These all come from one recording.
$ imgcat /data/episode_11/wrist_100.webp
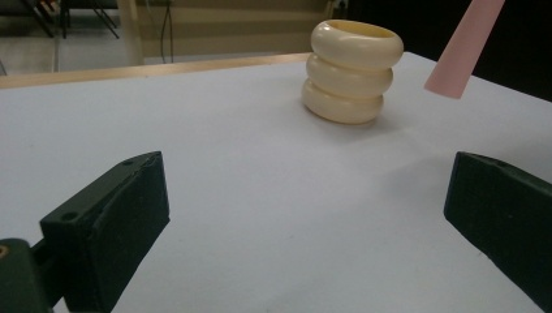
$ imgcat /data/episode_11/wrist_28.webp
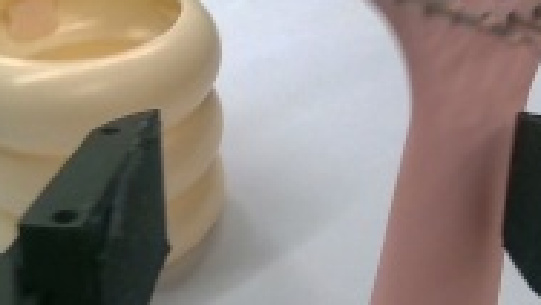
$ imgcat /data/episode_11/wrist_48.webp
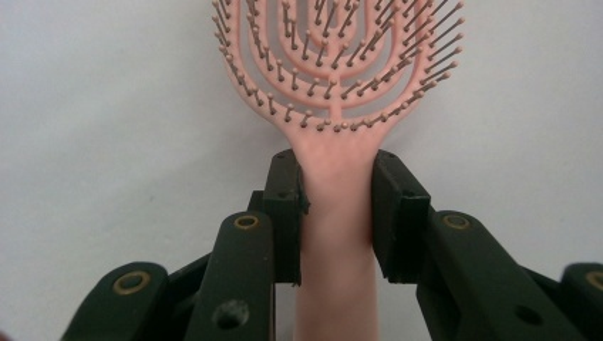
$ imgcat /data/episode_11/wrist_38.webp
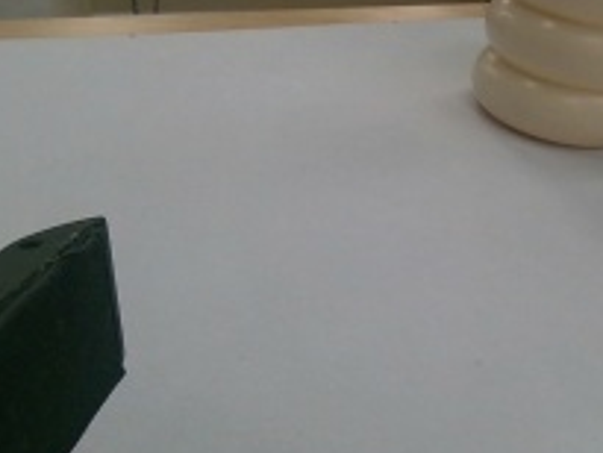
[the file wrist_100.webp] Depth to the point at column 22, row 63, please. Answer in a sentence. The point at column 22, row 63 sits 2032 millimetres from the camera.
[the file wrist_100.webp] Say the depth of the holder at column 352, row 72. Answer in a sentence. The picture puts the holder at column 352, row 72 at a depth of 302 millimetres.
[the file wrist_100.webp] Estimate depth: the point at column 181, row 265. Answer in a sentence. From where the picture was taken, the point at column 181, row 265 is about 170 millimetres away.
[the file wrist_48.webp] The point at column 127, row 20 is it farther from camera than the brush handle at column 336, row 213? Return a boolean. true
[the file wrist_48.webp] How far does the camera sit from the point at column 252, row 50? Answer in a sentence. The distance between the lens and the point at column 252, row 50 is 88 millimetres.
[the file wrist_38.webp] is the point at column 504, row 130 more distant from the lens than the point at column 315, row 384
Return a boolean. true
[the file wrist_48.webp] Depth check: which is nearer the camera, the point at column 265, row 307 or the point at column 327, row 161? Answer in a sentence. From the camera's viewpoint, the closer of the point at column 265, row 307 and the point at column 327, row 161 is the point at column 265, row 307.
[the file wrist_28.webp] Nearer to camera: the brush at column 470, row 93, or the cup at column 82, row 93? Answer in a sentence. Weighing the brush at column 470, row 93 against the cup at column 82, row 93 for camera distance, the nearer is the brush.
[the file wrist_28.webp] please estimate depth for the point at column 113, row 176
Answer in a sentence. The distance between the lens and the point at column 113, row 176 is 83 millimetres.
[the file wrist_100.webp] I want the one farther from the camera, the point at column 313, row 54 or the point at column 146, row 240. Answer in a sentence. Of the point at column 313, row 54 and the point at column 146, row 240, the one farther from the camera is the point at column 313, row 54.
